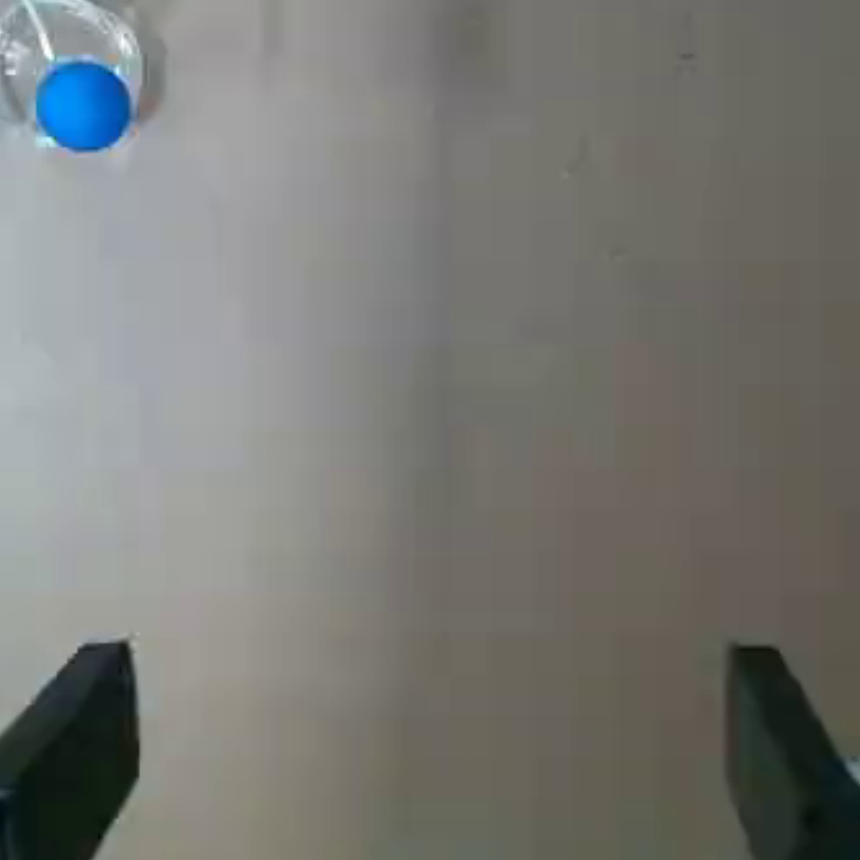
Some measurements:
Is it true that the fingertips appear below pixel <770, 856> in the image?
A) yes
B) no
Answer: B
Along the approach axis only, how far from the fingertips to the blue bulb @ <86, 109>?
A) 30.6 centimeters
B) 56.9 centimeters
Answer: A
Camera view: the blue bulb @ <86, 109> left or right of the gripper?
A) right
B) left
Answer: B
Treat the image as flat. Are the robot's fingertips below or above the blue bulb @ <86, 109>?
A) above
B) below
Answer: B
